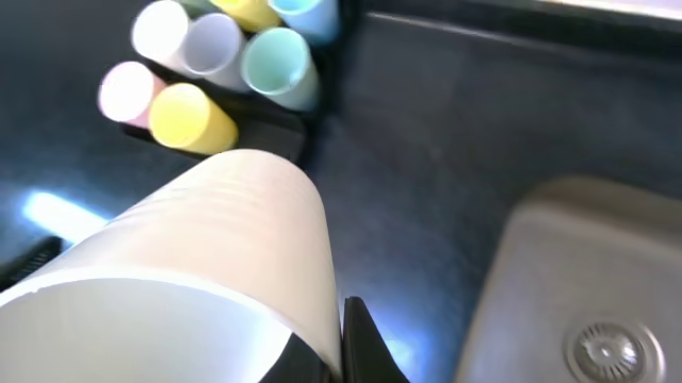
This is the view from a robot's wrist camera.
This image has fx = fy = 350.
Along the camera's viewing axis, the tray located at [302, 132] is 0.432 m out.
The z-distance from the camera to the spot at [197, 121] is 0.382 m.
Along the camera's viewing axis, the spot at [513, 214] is 0.368 m out.
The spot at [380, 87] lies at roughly 0.423 m from the camera.
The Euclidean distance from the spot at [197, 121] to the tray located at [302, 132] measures 0.120 m.
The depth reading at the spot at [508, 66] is 0.391 m.
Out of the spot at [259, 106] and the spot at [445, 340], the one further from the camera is the spot at [259, 106].
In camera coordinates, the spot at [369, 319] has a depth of 0.085 m.
